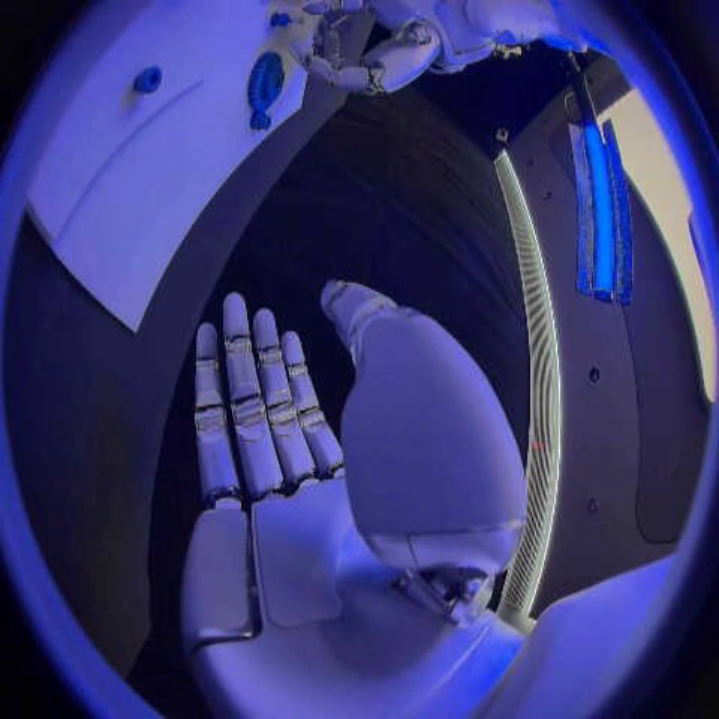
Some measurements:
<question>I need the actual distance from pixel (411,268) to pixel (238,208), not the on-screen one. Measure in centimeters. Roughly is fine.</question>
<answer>31 cm</answer>
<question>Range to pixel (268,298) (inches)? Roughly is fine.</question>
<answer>11 in</answer>
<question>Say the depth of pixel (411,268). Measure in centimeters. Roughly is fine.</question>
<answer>36 cm</answer>
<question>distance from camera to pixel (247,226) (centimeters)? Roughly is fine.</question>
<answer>29 cm</answer>
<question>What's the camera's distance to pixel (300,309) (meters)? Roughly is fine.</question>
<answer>0.29 m</answer>
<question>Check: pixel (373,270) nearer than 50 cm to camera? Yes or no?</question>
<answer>Yes</answer>
